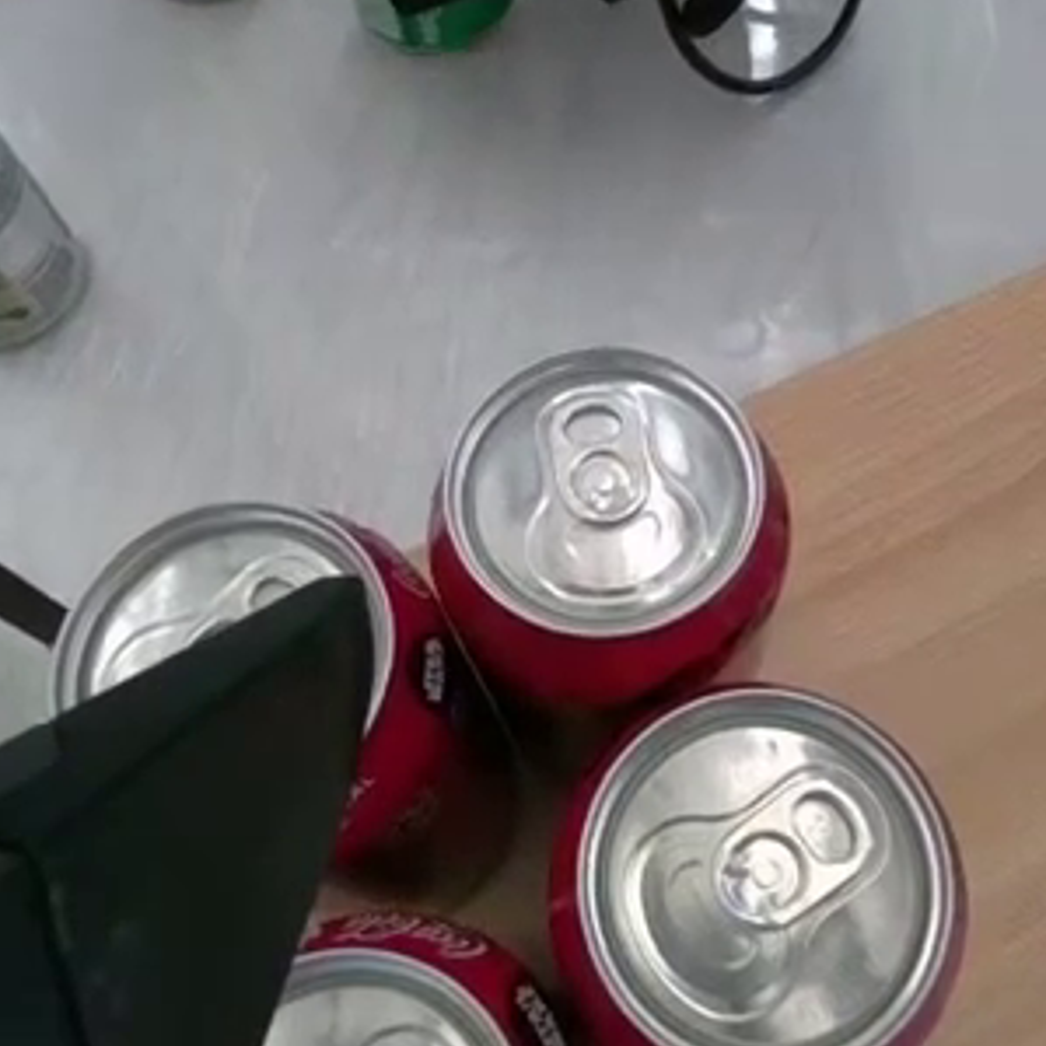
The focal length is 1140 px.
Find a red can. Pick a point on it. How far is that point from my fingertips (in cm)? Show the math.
Where the fingertips would meet: pixel (773, 647), depth ≈ 10.9 cm
Red can: pixel (753, 879), depth ≈ 16.9 cm
Forward = object depth - fingertip depth = 16.9 - 10.9 = 6.0 cm
Right of the fingertips ≈ 0.3 cm
Down from the fingertips ≈ 4.5 cm
Distance = √(forward² + right² + down²) = √(6.0² + 0.3² + 4.5²) = 7.5 cm
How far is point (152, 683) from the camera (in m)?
0.081
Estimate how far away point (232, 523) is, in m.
0.193
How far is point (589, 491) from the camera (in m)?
0.192
